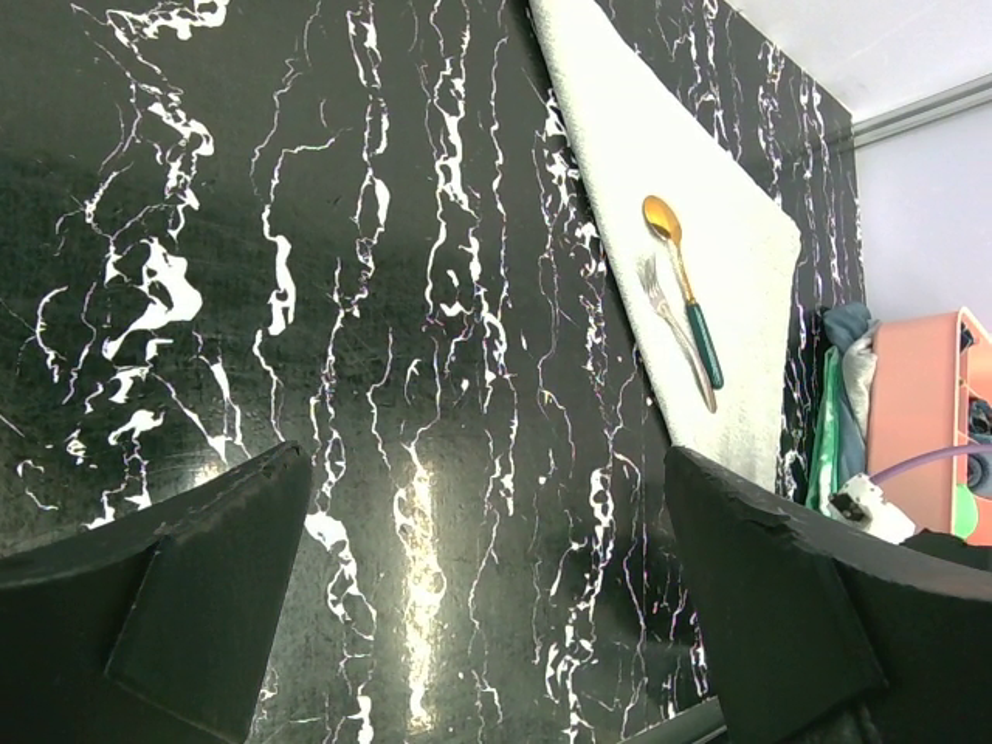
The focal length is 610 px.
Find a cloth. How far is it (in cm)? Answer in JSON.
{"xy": [639, 146], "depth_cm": 51.7}
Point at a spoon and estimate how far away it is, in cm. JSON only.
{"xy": [659, 216], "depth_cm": 52.2}
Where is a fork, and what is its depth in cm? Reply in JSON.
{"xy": [648, 267], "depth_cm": 51.1}
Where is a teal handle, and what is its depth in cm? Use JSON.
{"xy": [698, 321], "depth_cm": 54.2}
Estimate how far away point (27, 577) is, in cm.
6.3
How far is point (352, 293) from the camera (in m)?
0.34
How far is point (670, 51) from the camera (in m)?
0.57
